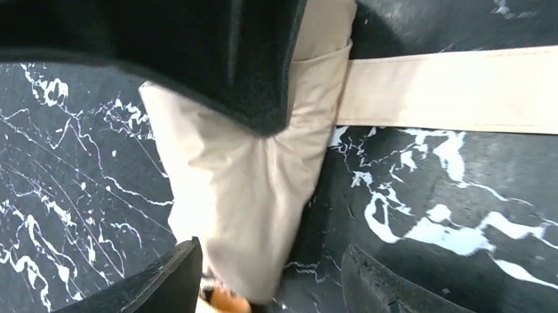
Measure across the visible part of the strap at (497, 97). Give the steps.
True size ≈ 3.0 cm
Edge pixels: (497, 50), (497, 131)
Size in the image = 131 - 50 = 81 px
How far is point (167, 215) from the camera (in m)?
0.25
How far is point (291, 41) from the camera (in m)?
0.13
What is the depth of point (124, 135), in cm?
27.6
